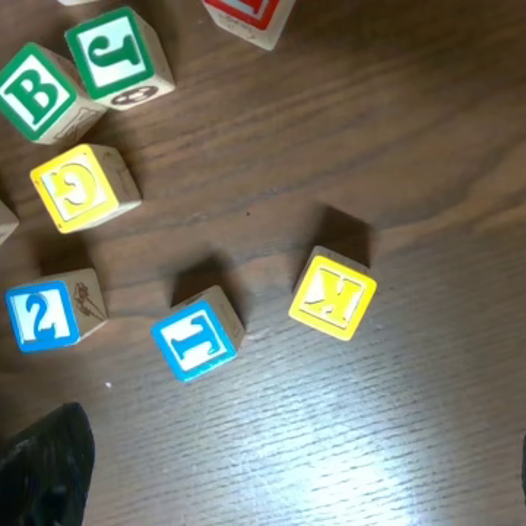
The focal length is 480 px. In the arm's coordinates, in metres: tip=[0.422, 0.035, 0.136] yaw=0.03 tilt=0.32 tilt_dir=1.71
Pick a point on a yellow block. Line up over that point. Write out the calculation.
Yellow block: pixel (333, 298)
Spot straight below the gripper: (308, 311)
Error right in the image ≈ 0.010 m
Error up in the image ≈ 0.007 m
Image right, in the arm's axes = (cos(yaw), sin(yaw)) = (cos(0.03), sin(0.03)) = (1.000, 0.030)
Image up, in the arm's axes = (-sin(yaw), cos(yaw)) = (-0.030, 1.000)
Move = error right * image right + error up * image up = 0.010 * (1.000, 0.030) + 0.007 * (-0.030, 1.000) = (0.010, 0.007) m
Target = tip + move = (0.422, 0.035) + (0.010, 0.007) = (0.432, 0.042) m
Distance to move = sqrt(0.010^2 + 0.007^2) = 0.012 m
Lined up already (within 0.02 m)? 0.012 < 0.02, so yes
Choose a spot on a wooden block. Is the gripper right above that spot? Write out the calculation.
Wooden block: pixel (37, 95)
Spot straight below the gripper: (308, 311)
Error right in the image ≈ -0.114 m
Error up in the image ≈ 0.091 m
Image right, in the arm's axes = (cos(yaw), sin(yaw)) = (cos(0.03), sin(0.03)) = (1.000, 0.030)
Image up, in the arm's axes = (-sin(yaw), cos(yaw)) = (-0.030, 1.000)
Move = error right * image right + error up * image up = -0.114 * (1.000, 0.030) + 0.091 * (-0.030, 1.000) = (-0.117, 0.088) m
Target = tip + move = (0.422, 0.035) + (-0.117, 0.088) = (0.305, 0.123) m
Distance to move = sqrt((-0.117)^2 + 0.088^2) = 0.146 m
Lined up (within 0.02 m)? 0.146 >= 0.02, so no
